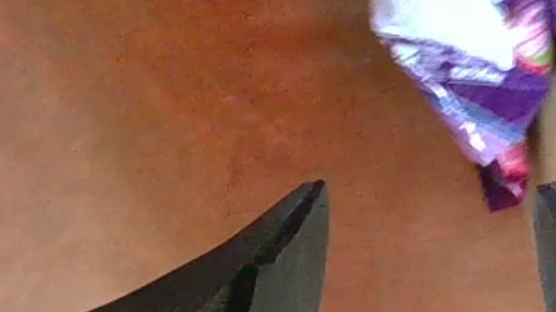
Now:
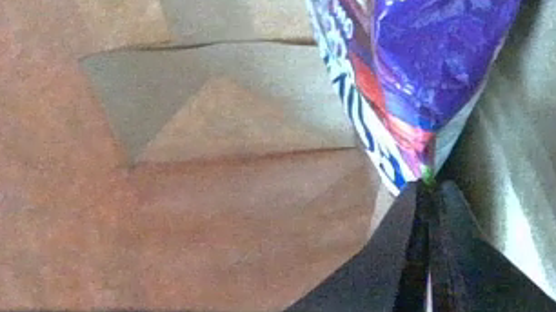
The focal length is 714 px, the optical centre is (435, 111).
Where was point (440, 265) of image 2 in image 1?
on the gripper
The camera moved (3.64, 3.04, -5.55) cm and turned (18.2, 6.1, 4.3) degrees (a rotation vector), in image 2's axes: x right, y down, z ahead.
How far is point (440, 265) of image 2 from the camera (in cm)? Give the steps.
Match in image 1: it moves with the camera, so can't triangulate
Depth: about 9.8 cm
